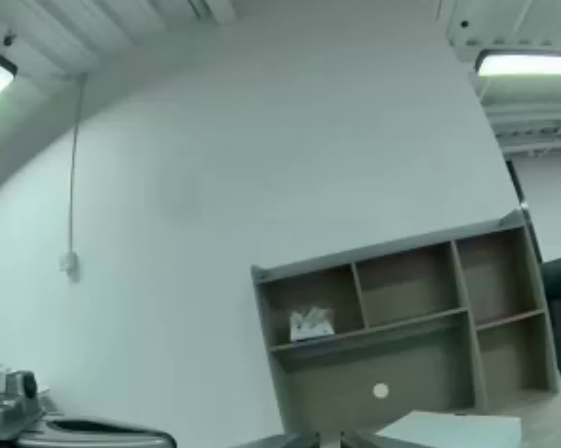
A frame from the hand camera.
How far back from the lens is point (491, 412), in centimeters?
59.1 cm
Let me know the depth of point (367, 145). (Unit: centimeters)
107.0 cm
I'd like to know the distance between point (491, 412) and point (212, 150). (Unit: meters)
1.419 m
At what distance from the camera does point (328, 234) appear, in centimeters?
100.9 cm
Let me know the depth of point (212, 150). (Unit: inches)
49.3 in
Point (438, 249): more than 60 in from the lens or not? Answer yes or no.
no
